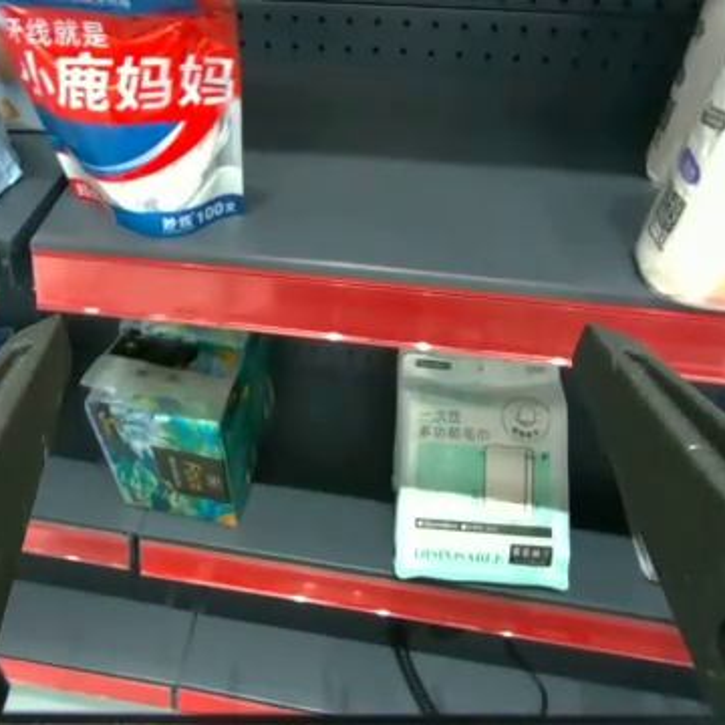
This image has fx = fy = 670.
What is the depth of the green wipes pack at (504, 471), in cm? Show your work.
Actual span: about 17.2 cm
Edges: (395, 471), (566, 471)
Span in the image = 566 - 395 = 171 px
Distance = focal length * actual span / span in the image = 670 * 17.2 / 171 = 67.4 cm
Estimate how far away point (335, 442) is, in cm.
78.6
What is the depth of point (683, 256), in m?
0.358
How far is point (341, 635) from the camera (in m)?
0.976
